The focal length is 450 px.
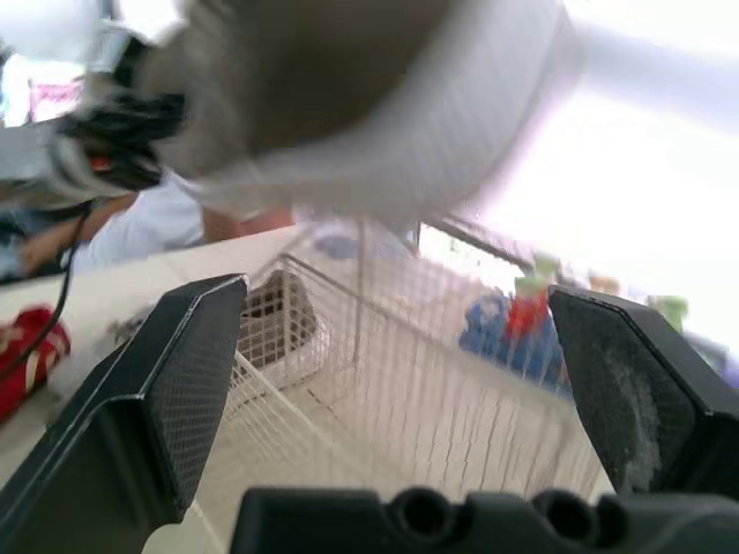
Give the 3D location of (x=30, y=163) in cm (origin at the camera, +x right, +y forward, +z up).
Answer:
(-23.5, 31.0, 7.6)

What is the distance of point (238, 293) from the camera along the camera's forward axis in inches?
3.82

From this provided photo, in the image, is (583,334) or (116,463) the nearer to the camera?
(116,463)

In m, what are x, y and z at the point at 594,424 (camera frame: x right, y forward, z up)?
(0.041, 0.082, -0.028)

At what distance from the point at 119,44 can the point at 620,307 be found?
35.1 centimetres

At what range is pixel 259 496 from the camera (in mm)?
48

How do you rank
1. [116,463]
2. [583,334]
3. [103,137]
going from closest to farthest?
[116,463], [583,334], [103,137]

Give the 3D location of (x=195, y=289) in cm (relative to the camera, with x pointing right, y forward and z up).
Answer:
(-3.2, 8.2, -0.3)

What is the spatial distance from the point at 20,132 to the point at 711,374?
0.406 metres

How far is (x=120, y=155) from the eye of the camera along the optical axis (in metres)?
0.303

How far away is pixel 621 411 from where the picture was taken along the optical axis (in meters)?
0.073

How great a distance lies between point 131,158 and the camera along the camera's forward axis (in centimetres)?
30.5

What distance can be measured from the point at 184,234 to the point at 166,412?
97.1 cm

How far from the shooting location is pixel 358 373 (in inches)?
18.73

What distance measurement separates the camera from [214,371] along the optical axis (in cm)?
8.2

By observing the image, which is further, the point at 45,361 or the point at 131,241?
the point at 131,241

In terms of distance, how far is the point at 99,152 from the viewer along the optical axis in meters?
0.304

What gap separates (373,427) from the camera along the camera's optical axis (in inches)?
17.00

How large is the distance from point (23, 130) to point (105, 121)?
0.077 m

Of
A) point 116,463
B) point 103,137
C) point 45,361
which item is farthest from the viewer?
point 45,361

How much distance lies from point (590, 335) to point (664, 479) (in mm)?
27

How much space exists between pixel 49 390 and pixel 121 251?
0.529 m

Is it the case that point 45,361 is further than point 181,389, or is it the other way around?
point 45,361
